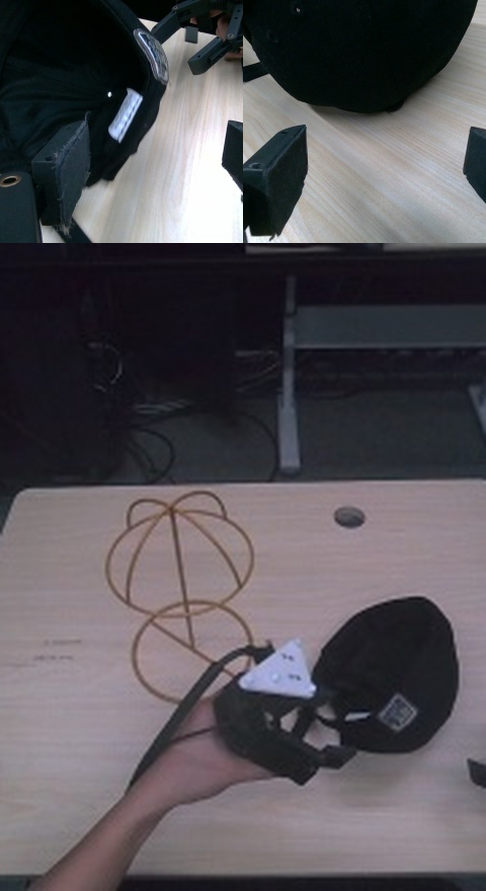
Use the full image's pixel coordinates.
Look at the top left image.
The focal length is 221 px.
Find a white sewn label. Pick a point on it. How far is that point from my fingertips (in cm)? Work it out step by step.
Where the fingertips would meet: at (156, 136), depth ≈ 11.4 cm
White sewn label: at (124, 114), depth ≈ 12.9 cm
Forward = object depth - fingertip depth = 12.9 - 11.4 = 1.5 cm
Right of the fingertips ≈ -1.7 cm
Down from the fingertips ≈ -1.1 cm
Distance = sqrt(forward^2 + right^2 + down^2) = sqrt(1.5^2 + (-1.7)^2 + (-1.1)^2) = 2.5 cm
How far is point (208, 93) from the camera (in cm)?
29.3
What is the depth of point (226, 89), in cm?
30.1
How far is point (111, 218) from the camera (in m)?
0.189
